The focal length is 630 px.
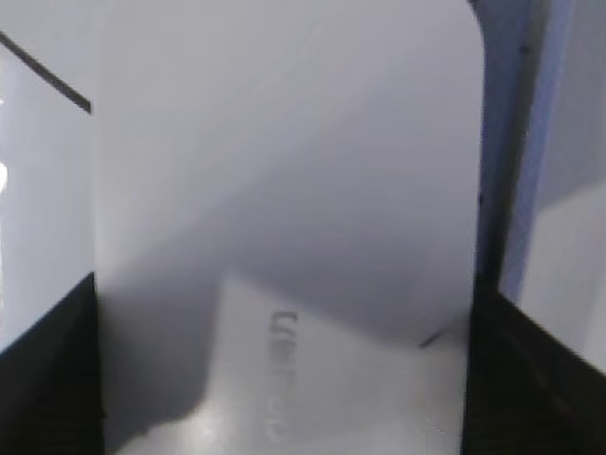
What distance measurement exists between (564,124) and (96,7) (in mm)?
101

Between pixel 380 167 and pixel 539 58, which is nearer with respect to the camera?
pixel 380 167

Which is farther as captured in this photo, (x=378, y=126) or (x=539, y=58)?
(x=539, y=58)

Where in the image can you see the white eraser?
[286,188]

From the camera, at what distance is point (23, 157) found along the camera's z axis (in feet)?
0.467

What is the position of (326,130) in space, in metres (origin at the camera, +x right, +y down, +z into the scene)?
(0.004, -0.015, 0.097)

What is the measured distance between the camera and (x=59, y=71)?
0.135m

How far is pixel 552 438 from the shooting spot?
0.252ft

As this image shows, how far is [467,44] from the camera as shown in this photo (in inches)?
3.74

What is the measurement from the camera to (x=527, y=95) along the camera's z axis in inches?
4.87

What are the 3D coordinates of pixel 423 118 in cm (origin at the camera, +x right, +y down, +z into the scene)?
(1.9, -1.7, 9.7)

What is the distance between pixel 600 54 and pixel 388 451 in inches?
3.39

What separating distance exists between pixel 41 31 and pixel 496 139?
0.099 m

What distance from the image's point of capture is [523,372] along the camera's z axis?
0.086 metres

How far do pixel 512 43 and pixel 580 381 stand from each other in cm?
6.6

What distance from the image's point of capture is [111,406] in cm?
10.6

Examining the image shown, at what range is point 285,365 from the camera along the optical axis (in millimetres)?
106
